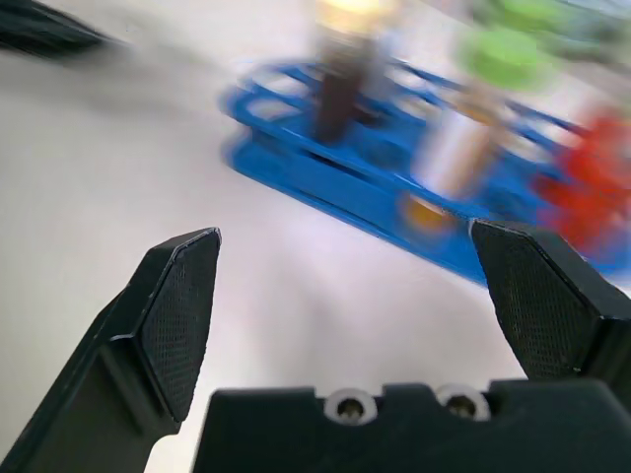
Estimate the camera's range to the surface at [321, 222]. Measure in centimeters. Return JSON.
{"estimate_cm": 24.4}
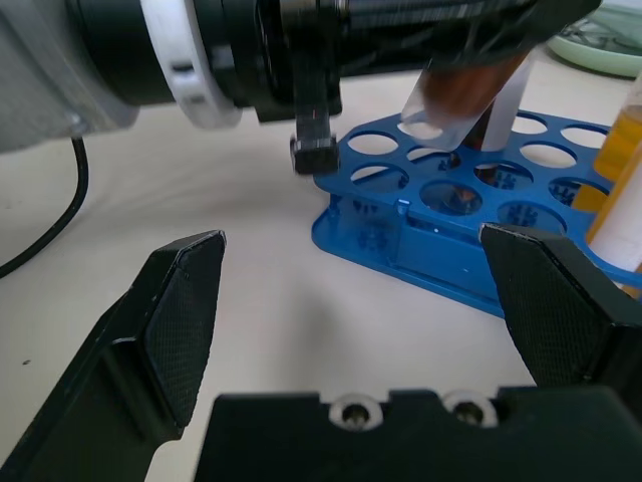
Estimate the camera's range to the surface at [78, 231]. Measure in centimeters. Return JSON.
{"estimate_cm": 22.4}
